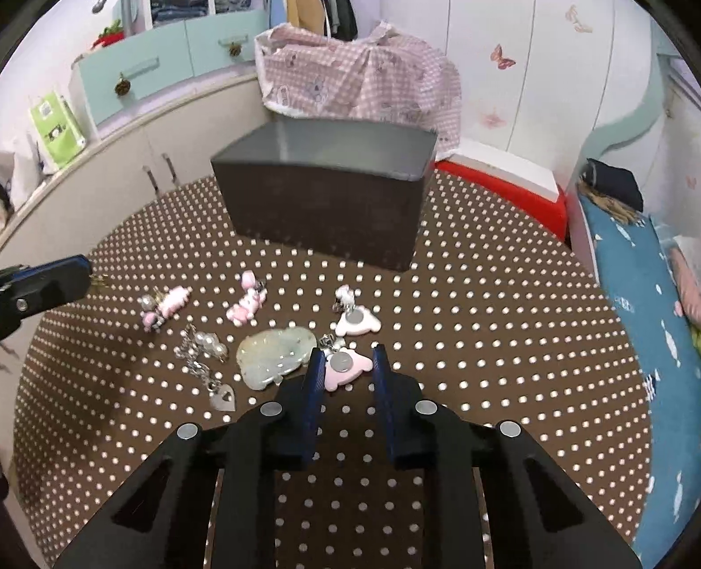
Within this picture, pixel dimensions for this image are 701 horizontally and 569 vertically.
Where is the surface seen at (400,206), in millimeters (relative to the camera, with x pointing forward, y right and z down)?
(141, 26, -41)

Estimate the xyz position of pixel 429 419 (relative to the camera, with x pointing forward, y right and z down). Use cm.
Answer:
(7.1, 2.3, 3.9)

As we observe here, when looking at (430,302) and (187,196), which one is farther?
(187,196)

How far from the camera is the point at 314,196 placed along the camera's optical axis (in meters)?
0.154

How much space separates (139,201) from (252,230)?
69.9cm

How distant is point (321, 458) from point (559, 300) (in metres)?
0.187

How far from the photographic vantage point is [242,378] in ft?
0.434

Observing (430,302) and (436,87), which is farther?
(436,87)

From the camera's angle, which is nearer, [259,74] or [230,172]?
[230,172]

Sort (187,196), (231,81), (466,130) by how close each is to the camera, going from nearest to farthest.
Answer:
1. (187,196)
2. (231,81)
3. (466,130)

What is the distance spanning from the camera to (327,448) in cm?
10.9

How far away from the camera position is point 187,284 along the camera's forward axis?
0.576 ft

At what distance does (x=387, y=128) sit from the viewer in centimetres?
18.3

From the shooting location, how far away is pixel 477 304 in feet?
0.523

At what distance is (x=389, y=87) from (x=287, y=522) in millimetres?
910

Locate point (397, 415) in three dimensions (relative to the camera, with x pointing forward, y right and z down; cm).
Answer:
(7.6, 1.4, 3.9)

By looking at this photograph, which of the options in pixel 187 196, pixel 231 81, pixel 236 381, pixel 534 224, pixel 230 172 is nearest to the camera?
pixel 236 381

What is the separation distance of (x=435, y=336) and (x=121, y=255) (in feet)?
0.949

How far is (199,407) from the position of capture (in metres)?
0.120

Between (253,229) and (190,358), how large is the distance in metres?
0.106

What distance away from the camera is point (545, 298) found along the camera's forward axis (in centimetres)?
16.0

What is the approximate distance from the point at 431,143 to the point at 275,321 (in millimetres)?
154

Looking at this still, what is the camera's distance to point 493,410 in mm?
117
